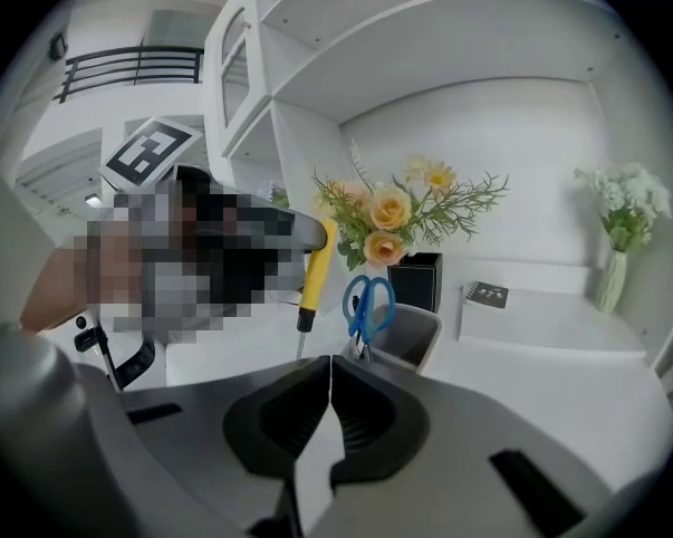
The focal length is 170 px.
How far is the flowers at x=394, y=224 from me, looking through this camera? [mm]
That's 150 mm.
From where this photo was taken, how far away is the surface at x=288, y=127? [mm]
Roughly 291 mm from the viewpoint.
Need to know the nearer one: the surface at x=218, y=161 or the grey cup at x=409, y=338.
The grey cup at x=409, y=338 is nearer the lens.
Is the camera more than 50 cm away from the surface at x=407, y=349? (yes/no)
No
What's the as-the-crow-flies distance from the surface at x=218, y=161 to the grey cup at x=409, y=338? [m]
Best guess: 1.643 m.
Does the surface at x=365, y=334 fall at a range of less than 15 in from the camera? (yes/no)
Yes
